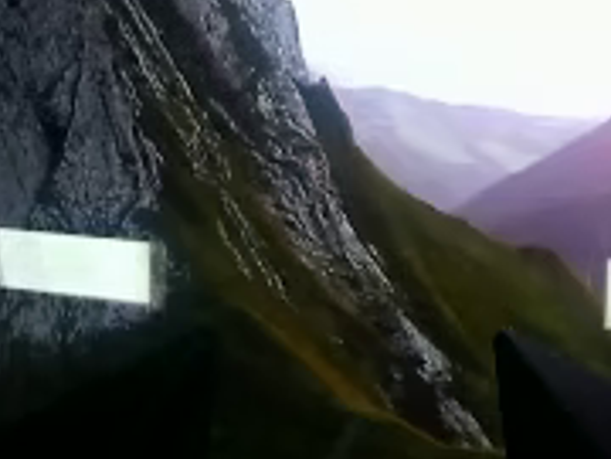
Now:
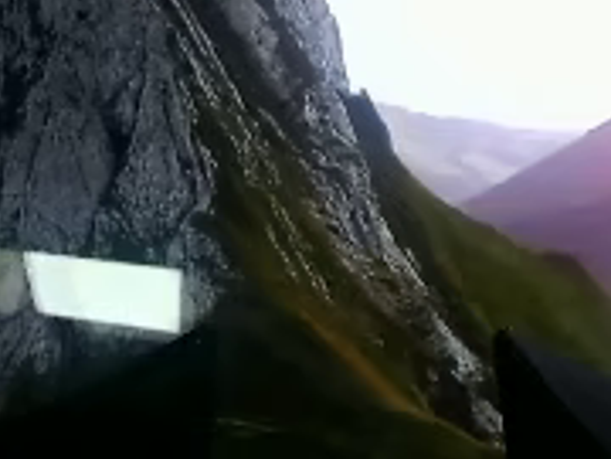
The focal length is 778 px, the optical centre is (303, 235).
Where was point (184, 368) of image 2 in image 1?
on the gripper
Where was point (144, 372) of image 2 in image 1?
on the gripper
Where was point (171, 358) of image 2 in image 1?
on the gripper
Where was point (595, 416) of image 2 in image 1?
on the gripper
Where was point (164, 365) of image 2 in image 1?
on the gripper
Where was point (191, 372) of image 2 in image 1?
on the gripper
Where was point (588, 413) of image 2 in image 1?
on the gripper
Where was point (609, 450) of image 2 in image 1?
on the gripper
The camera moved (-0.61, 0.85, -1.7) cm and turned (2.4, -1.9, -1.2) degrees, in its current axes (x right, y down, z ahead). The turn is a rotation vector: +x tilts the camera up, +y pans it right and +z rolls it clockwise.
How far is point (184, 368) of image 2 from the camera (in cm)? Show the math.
Match in image 1: it moves with the camera, so can't triangulate
Depth by eye ≈ 14.2 cm
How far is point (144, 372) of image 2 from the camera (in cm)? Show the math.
Match in image 1: it moves with the camera, so can't triangulate
Depth by eye ≈ 13.6 cm
